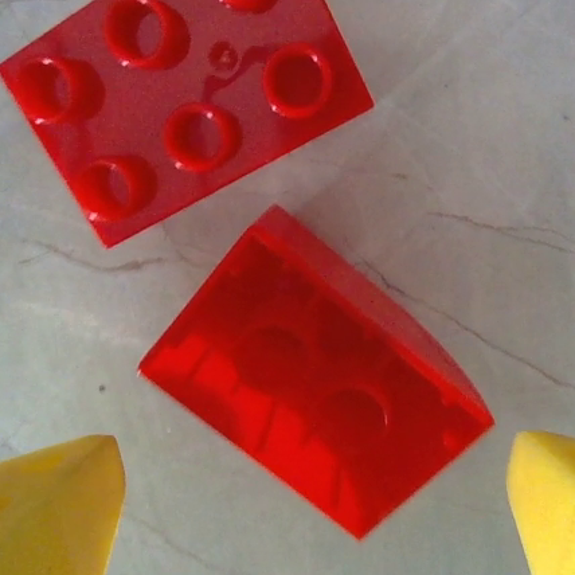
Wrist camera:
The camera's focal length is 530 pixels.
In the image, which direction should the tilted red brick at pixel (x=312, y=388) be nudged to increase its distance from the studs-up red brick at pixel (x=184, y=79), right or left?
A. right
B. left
A
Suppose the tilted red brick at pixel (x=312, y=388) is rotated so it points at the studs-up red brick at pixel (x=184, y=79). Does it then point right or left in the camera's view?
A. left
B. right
A
